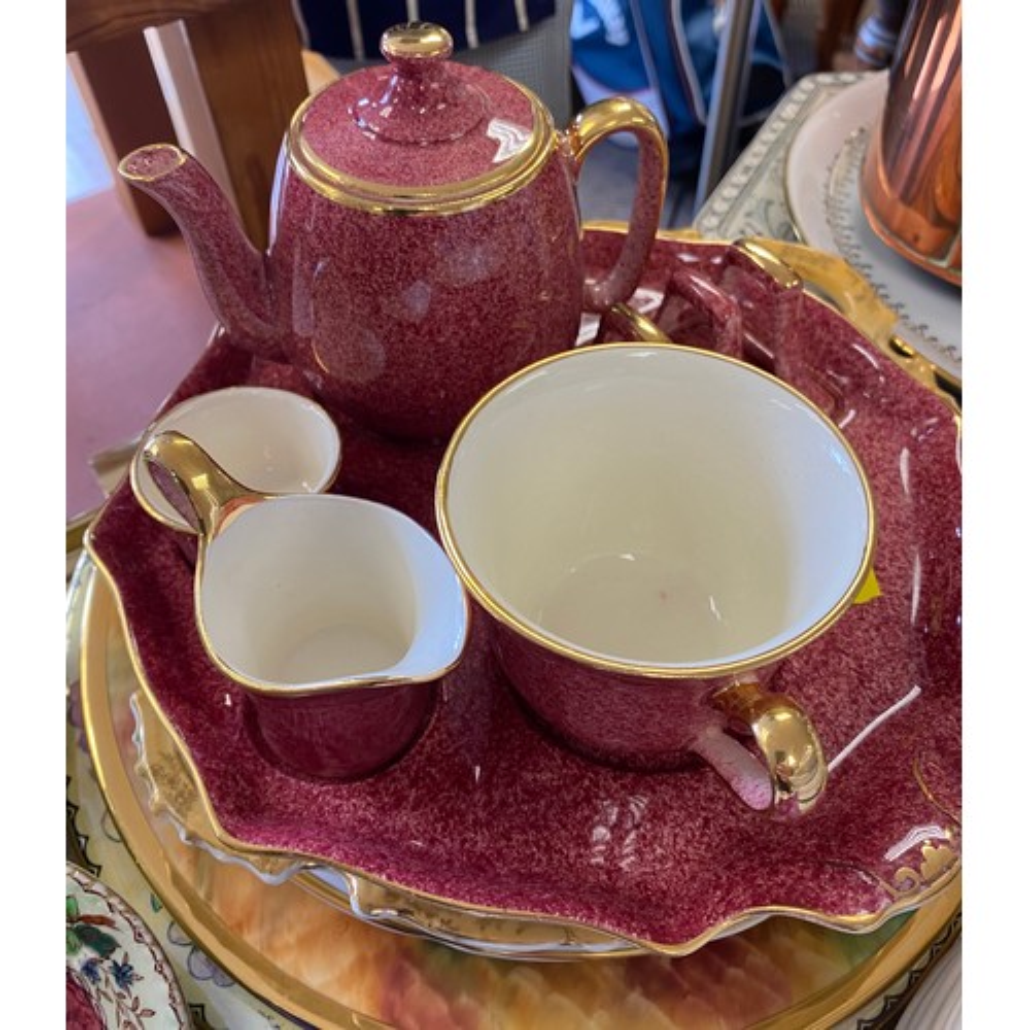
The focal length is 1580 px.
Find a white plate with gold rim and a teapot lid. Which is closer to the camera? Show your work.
White plate with gold rim: pixel (851, 229), depth ≈ 63.7 cm
Teapot lid: pixel (419, 130), depth ≈ 43.4 cm
Compare the depths: 43.4 < 63.7
Answer: teapot lid
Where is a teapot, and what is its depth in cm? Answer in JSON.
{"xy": [413, 233], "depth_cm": 42.8}
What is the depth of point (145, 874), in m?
0.443
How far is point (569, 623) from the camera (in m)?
0.471
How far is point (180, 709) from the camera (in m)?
0.434
